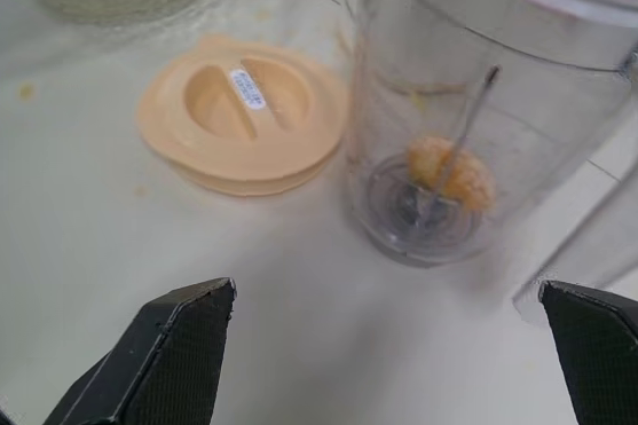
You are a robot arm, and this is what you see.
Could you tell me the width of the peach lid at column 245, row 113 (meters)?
My estimate is 0.131 m.
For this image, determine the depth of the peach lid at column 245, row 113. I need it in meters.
Depth: 0.295 m.
